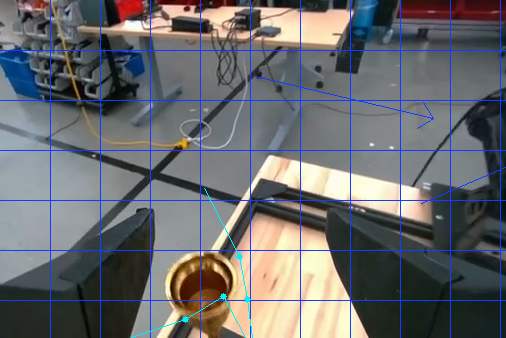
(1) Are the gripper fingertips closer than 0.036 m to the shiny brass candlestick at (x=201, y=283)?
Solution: No.
